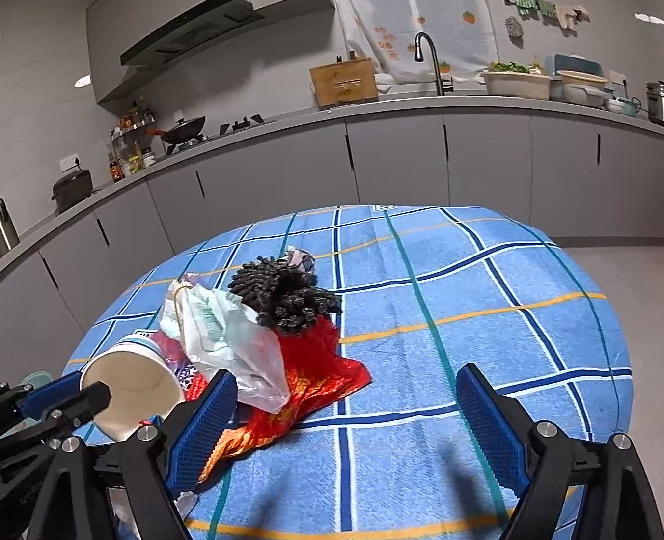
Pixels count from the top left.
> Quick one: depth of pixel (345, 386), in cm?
Approximately 19.7 cm.
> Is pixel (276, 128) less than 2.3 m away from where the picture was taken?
Yes.
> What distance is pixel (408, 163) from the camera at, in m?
Approximately 1.271 m.
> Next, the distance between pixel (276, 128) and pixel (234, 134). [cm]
Approximately 22.8 cm.
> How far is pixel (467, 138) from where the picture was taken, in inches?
Approximately 45.3 in.
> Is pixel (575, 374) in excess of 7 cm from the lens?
Yes.
